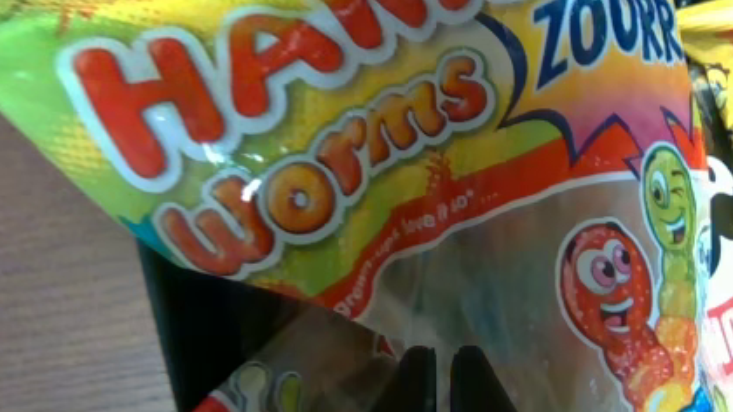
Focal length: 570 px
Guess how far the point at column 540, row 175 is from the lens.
3.7 inches
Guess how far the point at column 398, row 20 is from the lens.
3.7 inches
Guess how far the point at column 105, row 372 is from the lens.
7.4 inches
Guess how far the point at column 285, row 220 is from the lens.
3.7 inches
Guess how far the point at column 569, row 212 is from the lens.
3.6 inches
